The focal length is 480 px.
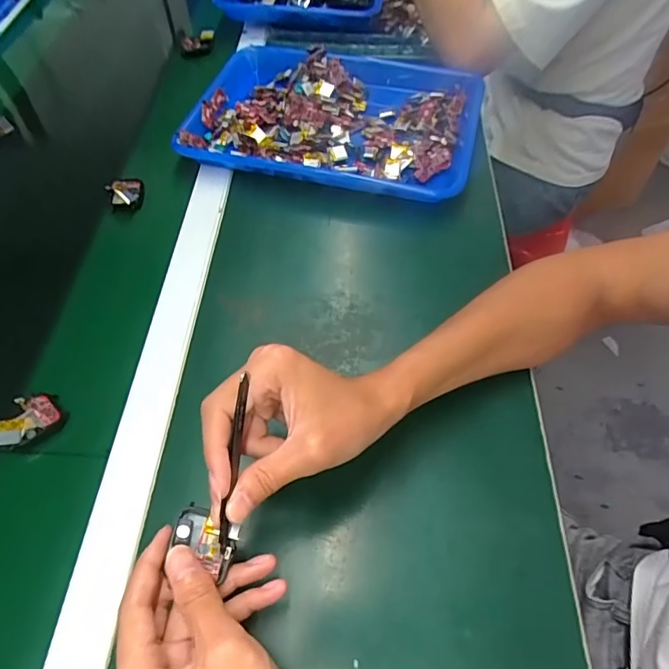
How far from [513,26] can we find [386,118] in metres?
0.178

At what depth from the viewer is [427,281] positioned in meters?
0.486

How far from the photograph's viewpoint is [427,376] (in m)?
0.332

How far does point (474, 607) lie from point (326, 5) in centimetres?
75.4

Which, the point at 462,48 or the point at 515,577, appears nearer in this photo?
the point at 515,577

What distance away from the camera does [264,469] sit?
271 millimetres

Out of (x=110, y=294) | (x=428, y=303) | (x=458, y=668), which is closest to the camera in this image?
(x=458, y=668)

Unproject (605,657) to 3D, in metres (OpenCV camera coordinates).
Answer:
(0.246, 0.294, 0.423)

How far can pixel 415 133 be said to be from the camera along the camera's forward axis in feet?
1.920

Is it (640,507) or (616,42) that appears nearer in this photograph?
(616,42)

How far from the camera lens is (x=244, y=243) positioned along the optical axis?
507 millimetres

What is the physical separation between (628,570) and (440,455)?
26.4 cm

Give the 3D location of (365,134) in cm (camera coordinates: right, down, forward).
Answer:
(3.5, -23.7, 59.7)

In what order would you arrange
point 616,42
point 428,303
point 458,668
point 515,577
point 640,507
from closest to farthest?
point 458,668 → point 515,577 → point 428,303 → point 616,42 → point 640,507

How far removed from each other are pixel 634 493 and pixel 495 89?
867mm

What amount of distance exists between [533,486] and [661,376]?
1052 mm

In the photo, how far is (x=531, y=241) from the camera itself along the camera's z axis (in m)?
1.006

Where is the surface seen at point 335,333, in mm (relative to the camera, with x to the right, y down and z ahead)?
(0, 0, 435)

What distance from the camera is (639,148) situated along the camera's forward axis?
1.322m

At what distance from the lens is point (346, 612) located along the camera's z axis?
300mm

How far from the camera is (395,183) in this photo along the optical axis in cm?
51.6

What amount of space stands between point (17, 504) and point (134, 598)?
180 mm

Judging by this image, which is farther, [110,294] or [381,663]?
[110,294]
